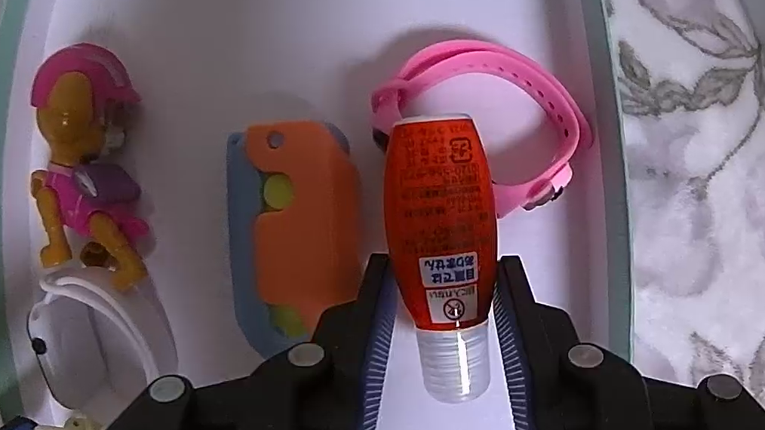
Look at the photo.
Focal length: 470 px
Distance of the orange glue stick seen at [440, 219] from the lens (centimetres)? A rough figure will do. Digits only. 11
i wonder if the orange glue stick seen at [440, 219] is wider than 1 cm yep
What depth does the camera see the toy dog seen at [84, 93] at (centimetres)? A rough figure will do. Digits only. 11
